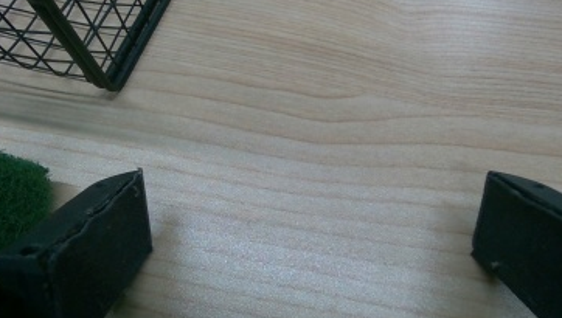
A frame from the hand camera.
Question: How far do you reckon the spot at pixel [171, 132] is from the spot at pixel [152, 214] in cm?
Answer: 2.9 cm.

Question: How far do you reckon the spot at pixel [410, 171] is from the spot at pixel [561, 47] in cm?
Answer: 8.6 cm.

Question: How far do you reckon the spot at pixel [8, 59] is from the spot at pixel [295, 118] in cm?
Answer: 11.3 cm.

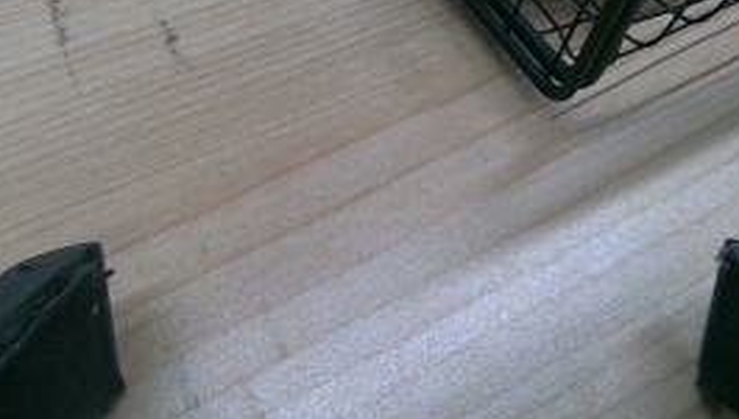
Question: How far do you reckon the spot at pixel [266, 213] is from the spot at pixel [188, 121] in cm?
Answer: 2.6 cm.

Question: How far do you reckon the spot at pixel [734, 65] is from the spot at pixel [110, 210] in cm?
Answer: 12.9 cm.

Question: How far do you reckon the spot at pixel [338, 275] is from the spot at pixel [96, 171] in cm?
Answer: 5.1 cm.

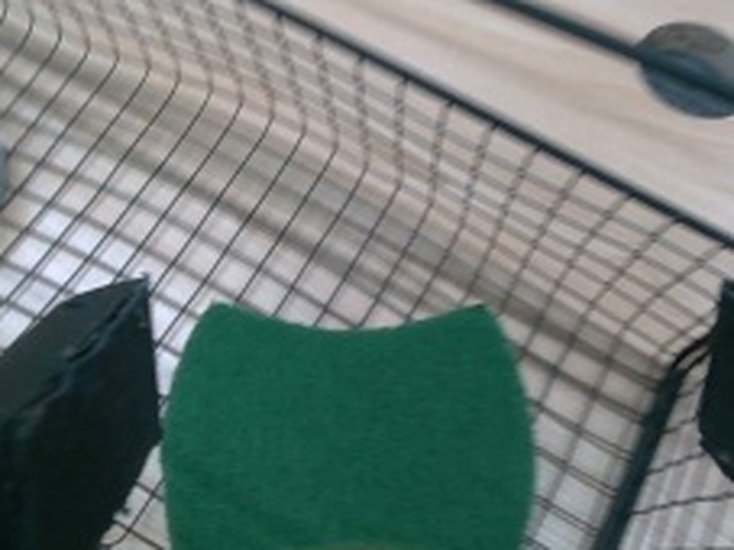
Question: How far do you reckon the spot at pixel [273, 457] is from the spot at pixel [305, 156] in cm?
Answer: 11.0 cm.

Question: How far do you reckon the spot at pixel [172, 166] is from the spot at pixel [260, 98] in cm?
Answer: 4.3 cm.

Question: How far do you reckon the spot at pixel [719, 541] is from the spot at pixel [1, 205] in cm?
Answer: 25.7 cm.

